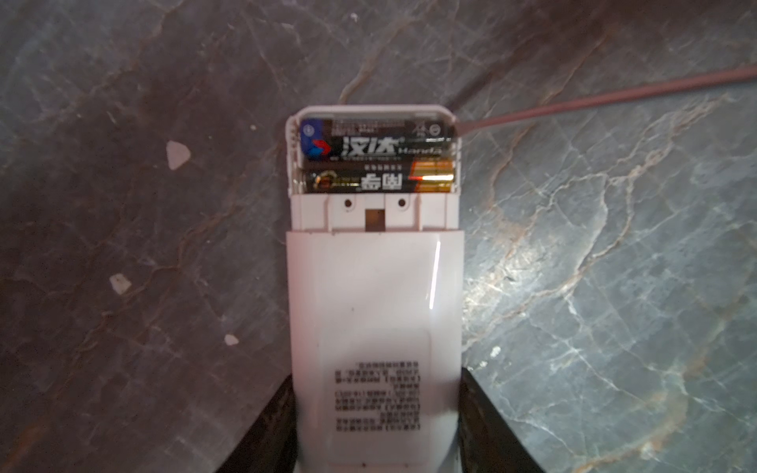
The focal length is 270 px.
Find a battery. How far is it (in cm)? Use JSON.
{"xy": [358, 140], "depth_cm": 7.9}
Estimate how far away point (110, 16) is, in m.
0.087
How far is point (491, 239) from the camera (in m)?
0.092
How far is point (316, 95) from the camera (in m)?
0.088
